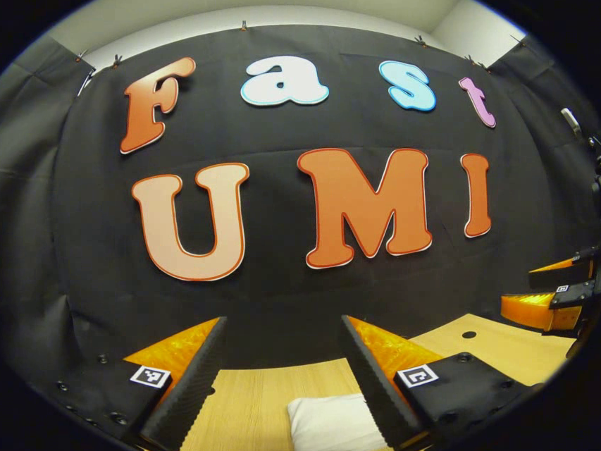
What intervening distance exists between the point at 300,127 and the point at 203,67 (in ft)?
1.34

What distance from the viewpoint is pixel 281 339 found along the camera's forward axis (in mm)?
544

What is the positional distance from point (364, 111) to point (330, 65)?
0.22 metres

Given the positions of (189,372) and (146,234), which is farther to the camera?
(146,234)

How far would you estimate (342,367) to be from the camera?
56.3 cm

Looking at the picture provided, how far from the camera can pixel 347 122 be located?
51.6cm

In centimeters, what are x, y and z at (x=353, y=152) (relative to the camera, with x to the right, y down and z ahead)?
(13.1, -19.9, 51.1)

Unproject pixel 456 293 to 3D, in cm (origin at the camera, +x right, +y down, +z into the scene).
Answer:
(51.7, 25.2, 57.9)

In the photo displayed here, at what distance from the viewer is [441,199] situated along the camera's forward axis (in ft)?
1.75

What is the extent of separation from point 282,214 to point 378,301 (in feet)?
1.20

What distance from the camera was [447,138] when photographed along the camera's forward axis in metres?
0.54

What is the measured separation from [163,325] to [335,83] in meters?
0.94

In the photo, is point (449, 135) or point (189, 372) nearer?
point (189, 372)

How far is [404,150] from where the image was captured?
0.52 metres

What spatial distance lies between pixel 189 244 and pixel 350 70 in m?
0.73

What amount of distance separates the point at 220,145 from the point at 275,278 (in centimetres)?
39.3

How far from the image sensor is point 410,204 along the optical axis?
1.709ft

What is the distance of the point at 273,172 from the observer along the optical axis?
505 mm

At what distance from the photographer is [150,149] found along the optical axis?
1.609ft

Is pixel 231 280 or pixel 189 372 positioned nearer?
pixel 189 372

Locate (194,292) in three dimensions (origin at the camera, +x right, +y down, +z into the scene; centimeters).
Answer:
(-27.0, 19.8, 51.4)
